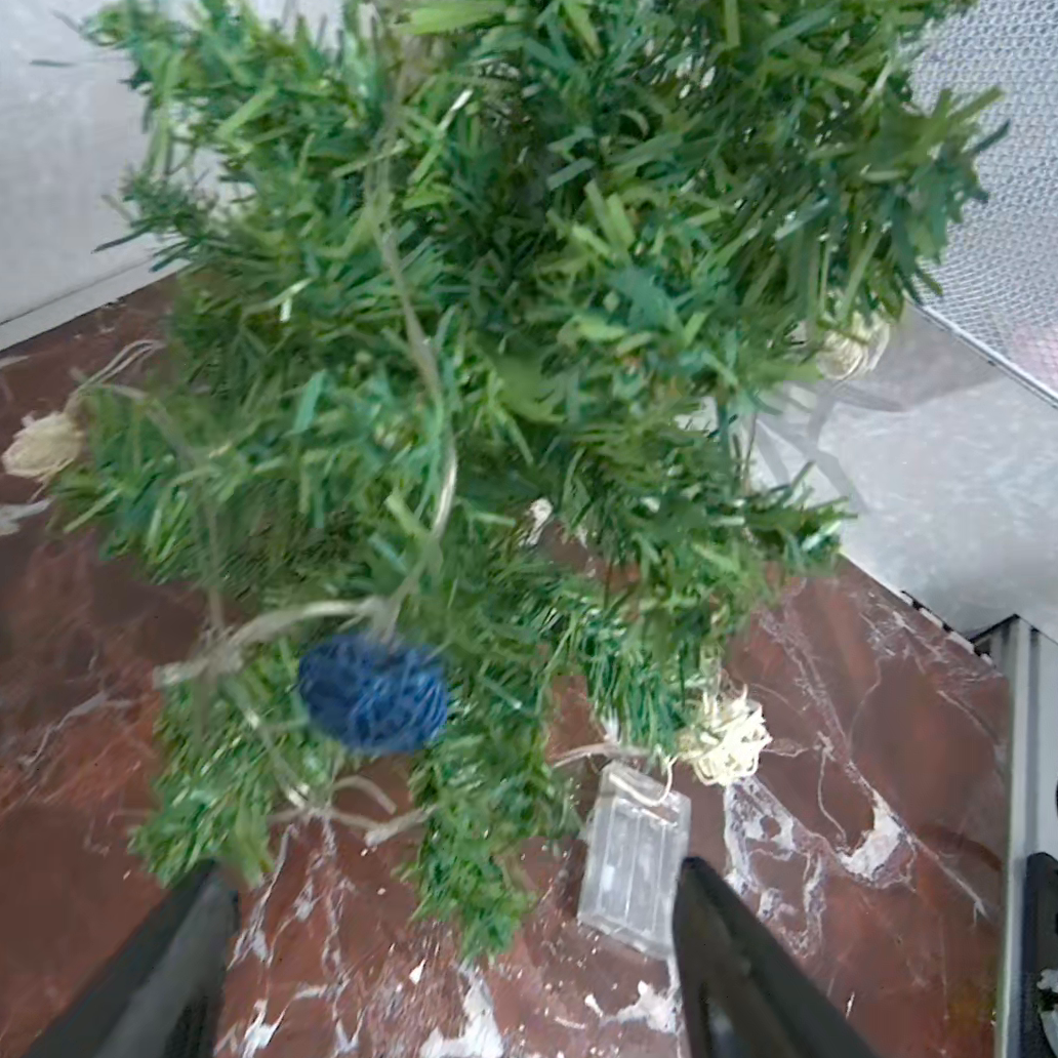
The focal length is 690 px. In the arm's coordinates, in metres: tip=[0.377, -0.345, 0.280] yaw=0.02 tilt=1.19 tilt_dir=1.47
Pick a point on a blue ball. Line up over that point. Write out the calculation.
Blue ball: pixel (376, 693)
Spot straight below the gripper: (273, 1051)
Offset right in the image ≈ -0.008 m (as if seen from straight overhead; perspective puts the point's pixel right of the landing spot)
Offset up in the image ≈ 0.036 m
Image right, in the arm's axes = (cos(yaw), sin(yaw)) = (cos(0.02), sin(0.02)) = (1.000, 0.020)
Image up, in the arm's axes = (-sin(yaw), cos(yaw)) = (-0.020, 1.000)
Move = offset right × image right + offset up × image up = -0.008 × (1.000, 0.020) + 0.036 × (-0.020, 1.000) = (-0.009, 0.036) m
Goal = tip + move = (0.377, -0.345) + (-0.009, 0.036) = (0.368, -0.309) m
Length of the move = √((-0.009)² + 0.036²) = 0.037 m
Lined up to begin with (within 0.02 m)? 0.037 ≥ 0.02, so no
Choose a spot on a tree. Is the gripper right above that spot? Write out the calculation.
Tree: pixel (527, 214)
Spot straight below the gripper: (273, 1051)
Offset right in the image ≈ 0.009 m
Offset up in the image ≈ 0.122 m
Image right, in the arm's axes = (cos(yaw), sin(yaw)) = (cos(0.02), sin(0.02)) = (1.000, 0.020)
Image up, in the arm's axes = (-sin(yaw), cos(yaw)) = (-0.020, 1.000)
Move = offset right × image right + offset up × image up = 0.009 × (1.000, 0.020) + 0.122 × (-0.020, 1.000) = (0.007, 0.122) m
Goal = tip + move = (0.377, -0.345) + (0.007, 0.122) = (0.384, -0.223) m
Length of the move = √(0.007² + 0.122²) = 0.122 m
Lined up (within 0.02 m)? 0.122 ≥ 0.02, so no
